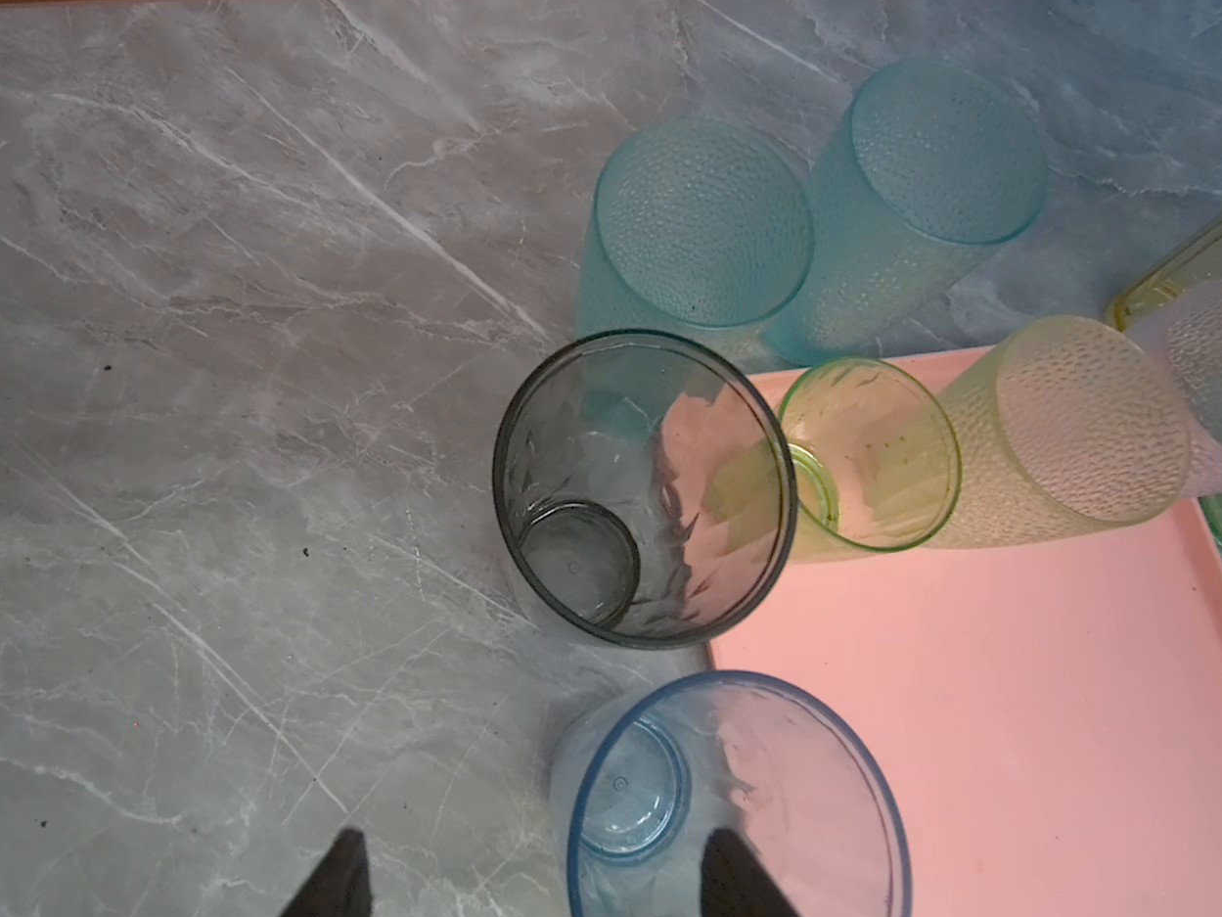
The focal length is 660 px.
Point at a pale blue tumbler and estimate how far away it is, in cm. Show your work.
Pixel: (925, 190)
Edges: (811, 174), (969, 270)
Span in pixels = sqrt((969 - 811)**2 + (270 - 174)**2) = 185 px
Physical span ~ 6.9 cm
Distance = focal length * physical span / span in pixels = 660 * 6.9 / 185 = 24.6 cm
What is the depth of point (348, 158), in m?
0.352
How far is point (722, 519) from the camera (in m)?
0.218
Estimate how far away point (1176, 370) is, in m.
0.248
